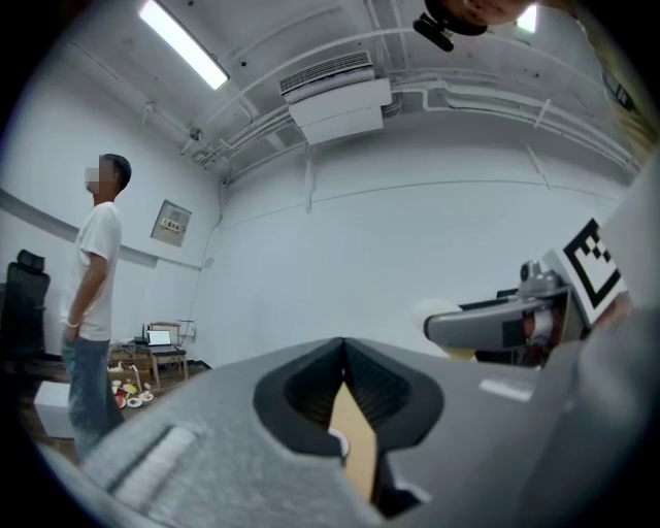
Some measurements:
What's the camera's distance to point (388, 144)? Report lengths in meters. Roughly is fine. The distance between the lens and point (388, 144) is 1.34 m.
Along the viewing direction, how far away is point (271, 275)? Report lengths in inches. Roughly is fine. The estimated depth of point (271, 275) from the camera is 56 in.
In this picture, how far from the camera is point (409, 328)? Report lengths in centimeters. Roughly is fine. Point (409, 328) has a depth from the camera of 94 cm.
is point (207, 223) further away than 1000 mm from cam Yes
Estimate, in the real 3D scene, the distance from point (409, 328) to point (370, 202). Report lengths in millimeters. The actual distance between point (409, 328) and point (370, 202) is close to 1015 mm.
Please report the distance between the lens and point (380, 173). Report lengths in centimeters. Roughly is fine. From where the picture was taken, point (380, 173) is about 129 cm away.
